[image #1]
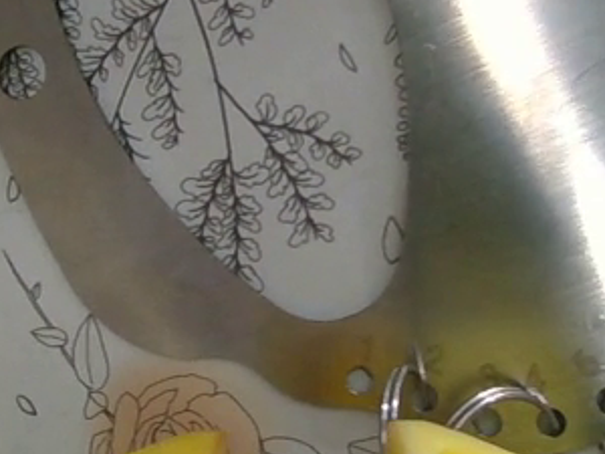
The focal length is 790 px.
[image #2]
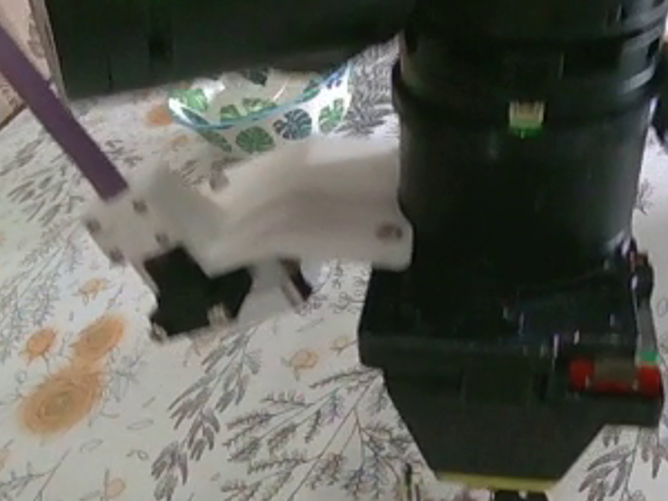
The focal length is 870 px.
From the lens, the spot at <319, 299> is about 17.1 inches away.
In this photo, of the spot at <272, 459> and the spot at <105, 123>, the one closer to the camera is the spot at <272, 459>.
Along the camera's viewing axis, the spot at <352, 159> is 8.7 inches out.
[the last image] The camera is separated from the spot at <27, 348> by 19.1 inches.
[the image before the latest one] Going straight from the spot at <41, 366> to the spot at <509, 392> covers 3.0 inches.
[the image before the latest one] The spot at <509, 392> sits 4.6 inches from the camera.
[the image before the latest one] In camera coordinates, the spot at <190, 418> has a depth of 5.0 inches.
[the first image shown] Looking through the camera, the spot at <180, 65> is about 5.0 inches away.
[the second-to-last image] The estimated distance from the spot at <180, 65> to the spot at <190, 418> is 2.2 inches.
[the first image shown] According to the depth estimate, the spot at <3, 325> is 5.2 inches from the camera.
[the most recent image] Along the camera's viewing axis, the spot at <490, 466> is 9.0 inches out.
